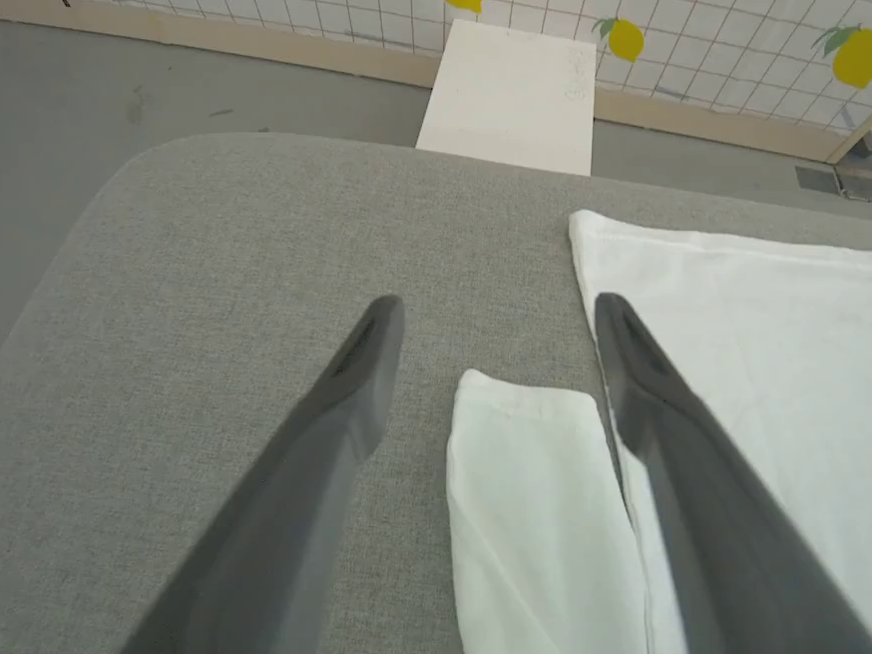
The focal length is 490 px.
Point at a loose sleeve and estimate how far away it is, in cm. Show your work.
Pixel: (522, 414)
Opposite edges: (449, 511), (625, 511)
Apparent span = 625 - 449 = 176 px
Physical span ≈ 7.6 cm
Distance from the camera = focal length · physical span / apparent span = 490 · 7.6 / 176 = 21.2 cm
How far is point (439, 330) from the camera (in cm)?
25.2
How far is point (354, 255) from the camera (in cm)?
27.6
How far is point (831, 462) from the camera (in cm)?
23.0
